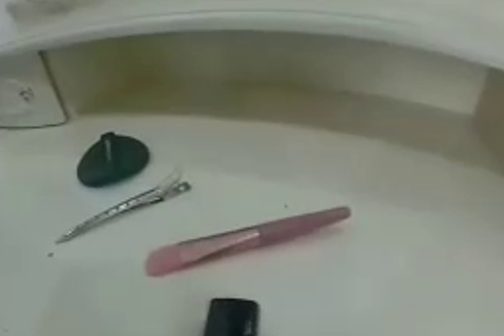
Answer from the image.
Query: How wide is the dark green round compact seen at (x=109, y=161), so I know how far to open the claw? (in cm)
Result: 5.3 cm
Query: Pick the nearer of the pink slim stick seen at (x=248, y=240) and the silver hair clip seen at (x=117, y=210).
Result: the pink slim stick
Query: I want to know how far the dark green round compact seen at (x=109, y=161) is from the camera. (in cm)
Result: 20.1 cm
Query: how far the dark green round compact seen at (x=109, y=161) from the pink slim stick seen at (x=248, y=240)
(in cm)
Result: 11.5 cm
